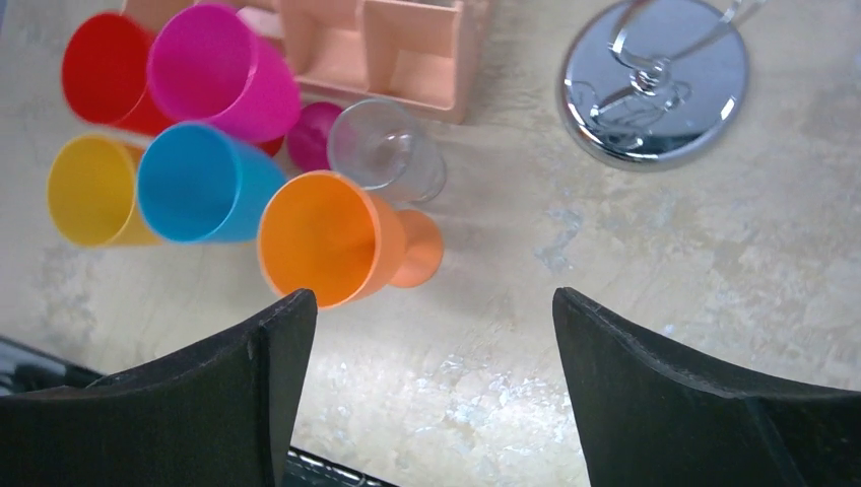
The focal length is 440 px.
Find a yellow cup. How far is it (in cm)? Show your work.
Location: (93, 210)
Opposite edges: (87, 135), (108, 246)
Span in pixels = sqrt((108 - 87)^2 + (246 - 135)^2) = 113 px
Actual span ≈ 8.2 cm
Depth = focal length * actual span / span in pixels = 440 * 8.2 / 113 = 31.9 cm
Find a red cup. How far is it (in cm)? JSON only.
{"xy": [106, 90], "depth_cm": 34.0}
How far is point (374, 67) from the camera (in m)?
0.392
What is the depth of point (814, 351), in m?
0.339
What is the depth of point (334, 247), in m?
0.325
